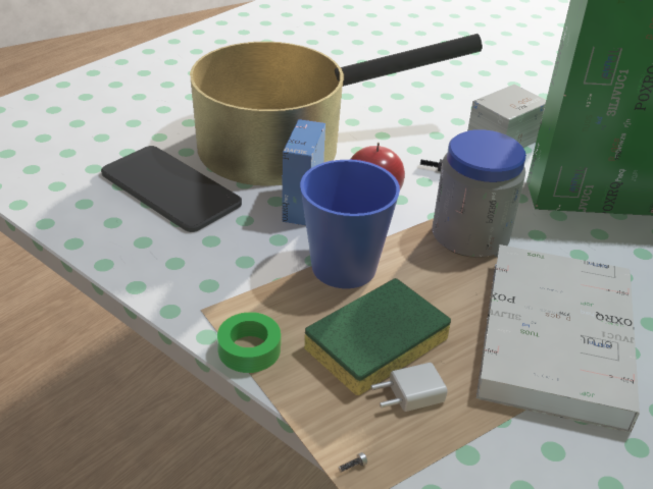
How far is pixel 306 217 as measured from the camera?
2.355 ft

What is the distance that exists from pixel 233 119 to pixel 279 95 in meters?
0.171

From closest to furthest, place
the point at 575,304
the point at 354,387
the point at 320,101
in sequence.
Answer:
the point at 354,387 → the point at 575,304 → the point at 320,101

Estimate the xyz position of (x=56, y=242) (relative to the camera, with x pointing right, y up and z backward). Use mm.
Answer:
(-267, 2, -787)

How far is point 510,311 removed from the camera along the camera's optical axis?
2.292 ft

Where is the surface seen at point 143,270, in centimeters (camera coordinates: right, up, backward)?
(-17.5, -2.5, -76.0)

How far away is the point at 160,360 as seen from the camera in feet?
5.392

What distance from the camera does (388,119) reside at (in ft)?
3.304

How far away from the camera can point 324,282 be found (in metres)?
0.754

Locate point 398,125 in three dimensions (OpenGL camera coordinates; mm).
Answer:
(90, 149, -996)

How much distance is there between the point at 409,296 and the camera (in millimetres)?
708

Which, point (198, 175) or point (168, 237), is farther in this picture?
point (198, 175)

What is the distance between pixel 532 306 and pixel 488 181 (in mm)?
122

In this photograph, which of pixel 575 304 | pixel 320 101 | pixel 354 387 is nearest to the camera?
pixel 354 387

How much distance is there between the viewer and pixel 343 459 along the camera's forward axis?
0.599m

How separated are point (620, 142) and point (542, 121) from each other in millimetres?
86

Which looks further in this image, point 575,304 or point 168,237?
point 168,237

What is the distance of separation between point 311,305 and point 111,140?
0.366m

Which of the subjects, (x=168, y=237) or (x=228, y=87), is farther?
(x=228, y=87)

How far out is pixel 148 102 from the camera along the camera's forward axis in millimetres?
1016

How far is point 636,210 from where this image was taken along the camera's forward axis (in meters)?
0.862

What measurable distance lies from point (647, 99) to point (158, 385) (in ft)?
3.682

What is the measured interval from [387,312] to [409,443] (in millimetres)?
123
